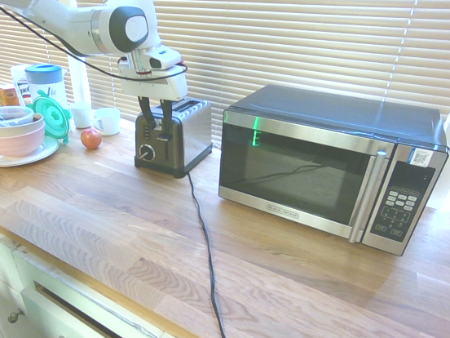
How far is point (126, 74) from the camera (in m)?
0.82
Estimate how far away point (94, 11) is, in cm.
63.1
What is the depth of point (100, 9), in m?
0.62
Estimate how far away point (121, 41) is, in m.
0.63
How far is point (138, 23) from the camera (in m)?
0.65
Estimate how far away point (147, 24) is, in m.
0.67
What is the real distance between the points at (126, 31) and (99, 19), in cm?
5.6
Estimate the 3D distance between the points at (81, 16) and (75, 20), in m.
0.02
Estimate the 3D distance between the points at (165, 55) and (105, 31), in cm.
14.5
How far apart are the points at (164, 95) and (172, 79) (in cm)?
5.8
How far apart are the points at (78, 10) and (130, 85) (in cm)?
21.6
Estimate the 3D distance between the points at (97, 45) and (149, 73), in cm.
14.5
